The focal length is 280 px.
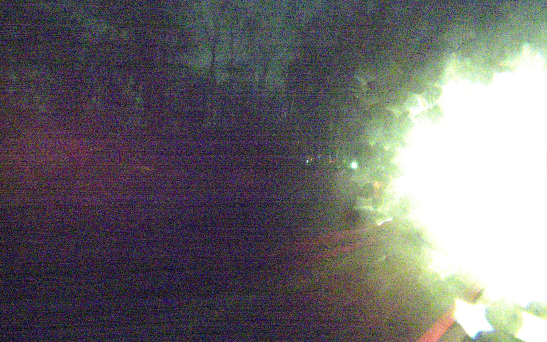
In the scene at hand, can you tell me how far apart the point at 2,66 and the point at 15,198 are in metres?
2.30

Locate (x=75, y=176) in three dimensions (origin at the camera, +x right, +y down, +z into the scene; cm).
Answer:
(-251, 11, 366)

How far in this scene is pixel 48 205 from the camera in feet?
12.0

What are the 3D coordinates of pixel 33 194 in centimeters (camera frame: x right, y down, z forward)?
(-268, 29, 321)

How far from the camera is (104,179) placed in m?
4.06

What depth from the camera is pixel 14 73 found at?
441 cm

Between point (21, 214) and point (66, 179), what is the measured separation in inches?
22.5

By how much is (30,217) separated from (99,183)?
2.69 ft

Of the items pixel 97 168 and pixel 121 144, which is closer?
pixel 97 168

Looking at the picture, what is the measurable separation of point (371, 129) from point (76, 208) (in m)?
11.9

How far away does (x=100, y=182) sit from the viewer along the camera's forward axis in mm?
4007

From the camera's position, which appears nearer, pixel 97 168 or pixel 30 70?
pixel 97 168

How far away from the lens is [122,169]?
3.82 meters

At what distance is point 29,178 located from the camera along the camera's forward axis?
3136 mm

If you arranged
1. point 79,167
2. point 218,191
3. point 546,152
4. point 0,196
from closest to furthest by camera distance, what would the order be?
point 0,196, point 79,167, point 218,191, point 546,152

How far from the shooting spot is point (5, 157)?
10.9 feet

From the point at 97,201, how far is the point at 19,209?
854 mm

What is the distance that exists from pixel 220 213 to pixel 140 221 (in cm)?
1158

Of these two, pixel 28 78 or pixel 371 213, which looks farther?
pixel 371 213

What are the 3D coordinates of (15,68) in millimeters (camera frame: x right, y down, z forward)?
(-4061, -1529, 4521)

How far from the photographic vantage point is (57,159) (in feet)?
11.8

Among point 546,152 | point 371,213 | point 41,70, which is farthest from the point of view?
point 546,152

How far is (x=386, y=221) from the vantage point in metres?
12.1
